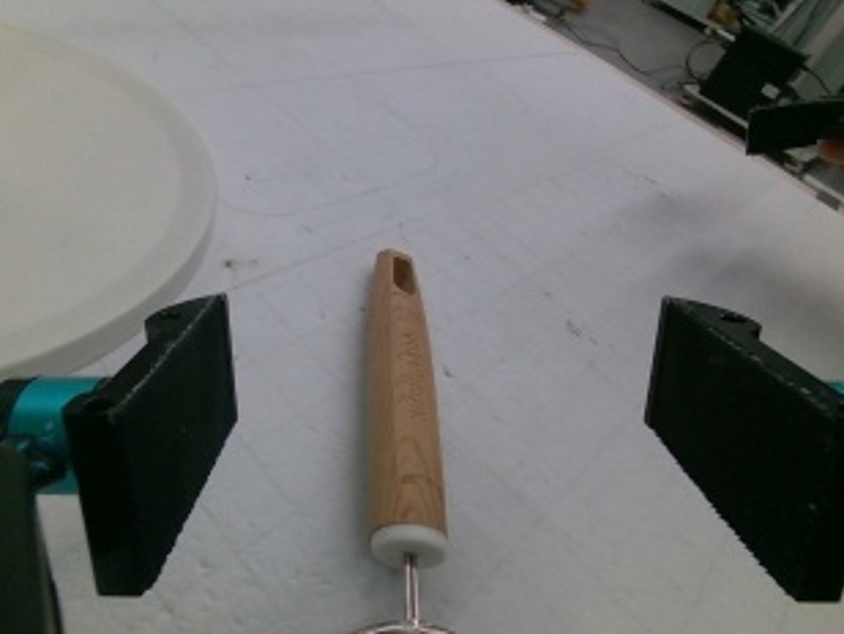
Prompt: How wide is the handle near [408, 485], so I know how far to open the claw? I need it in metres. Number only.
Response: 0.020

